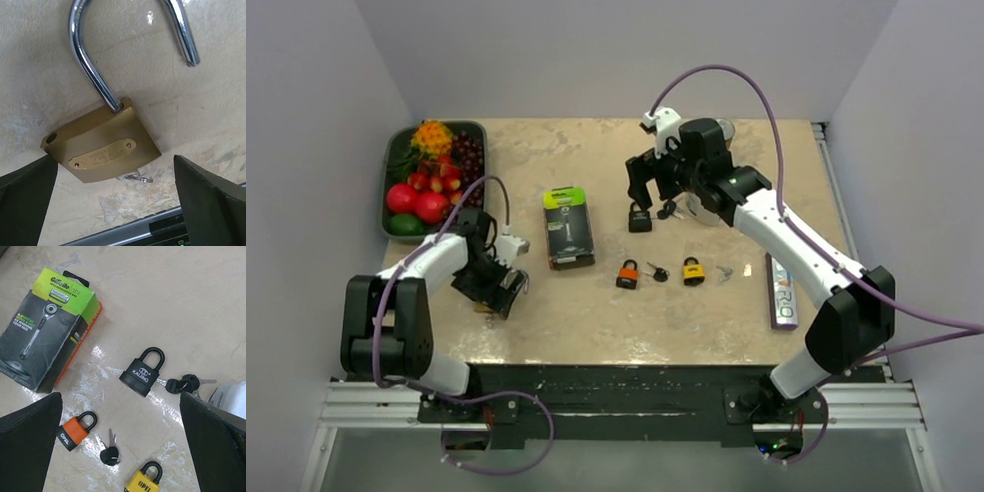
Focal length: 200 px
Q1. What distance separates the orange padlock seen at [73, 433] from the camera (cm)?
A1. Approx. 34.3 cm

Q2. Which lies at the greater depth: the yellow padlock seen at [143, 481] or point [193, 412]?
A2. The yellow padlock seen at [143, 481]

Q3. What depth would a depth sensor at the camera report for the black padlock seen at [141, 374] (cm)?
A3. Approx. 34.8 cm

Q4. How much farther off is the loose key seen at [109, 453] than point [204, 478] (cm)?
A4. Approx. 23.9 cm

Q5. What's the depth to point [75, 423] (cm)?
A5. Approx. 34.7 cm

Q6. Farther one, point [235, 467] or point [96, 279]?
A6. Point [96, 279]

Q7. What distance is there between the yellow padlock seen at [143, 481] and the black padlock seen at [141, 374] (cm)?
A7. Approx. 17.7 cm

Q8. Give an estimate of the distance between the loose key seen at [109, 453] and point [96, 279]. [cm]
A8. Approx. 33.1 cm

